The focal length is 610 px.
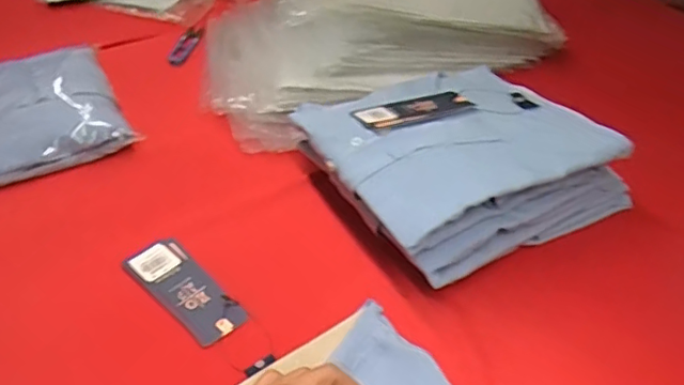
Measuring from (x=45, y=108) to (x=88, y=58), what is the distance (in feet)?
0.399

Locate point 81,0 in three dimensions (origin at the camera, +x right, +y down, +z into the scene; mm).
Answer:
(-396, -292, 930)

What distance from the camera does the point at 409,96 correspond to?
0.637 m

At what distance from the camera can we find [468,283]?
0.556m

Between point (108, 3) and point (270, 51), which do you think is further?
point (108, 3)

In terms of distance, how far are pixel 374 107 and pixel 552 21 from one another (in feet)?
1.305

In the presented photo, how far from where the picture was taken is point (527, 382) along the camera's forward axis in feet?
1.611

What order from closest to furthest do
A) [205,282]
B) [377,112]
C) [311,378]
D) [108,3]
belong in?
[311,378], [205,282], [377,112], [108,3]

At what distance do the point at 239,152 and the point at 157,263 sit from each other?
167mm

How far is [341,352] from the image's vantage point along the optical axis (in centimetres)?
48.5

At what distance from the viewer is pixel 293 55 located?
30.43 inches

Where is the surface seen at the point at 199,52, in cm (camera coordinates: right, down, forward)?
(-18.9, -18.5, 80.8)

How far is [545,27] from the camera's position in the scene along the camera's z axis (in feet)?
2.795

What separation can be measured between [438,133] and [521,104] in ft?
0.386

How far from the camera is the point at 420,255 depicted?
1.663ft

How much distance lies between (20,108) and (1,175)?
0.081m

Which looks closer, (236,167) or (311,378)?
(311,378)

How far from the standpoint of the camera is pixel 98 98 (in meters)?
0.678

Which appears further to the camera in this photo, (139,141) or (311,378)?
(139,141)

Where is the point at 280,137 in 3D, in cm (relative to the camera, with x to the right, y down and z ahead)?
(-6.9, -6.1, 68.1)

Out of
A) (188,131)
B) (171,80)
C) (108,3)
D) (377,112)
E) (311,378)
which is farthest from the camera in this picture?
(108,3)

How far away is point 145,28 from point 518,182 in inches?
22.73

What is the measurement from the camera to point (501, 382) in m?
0.487
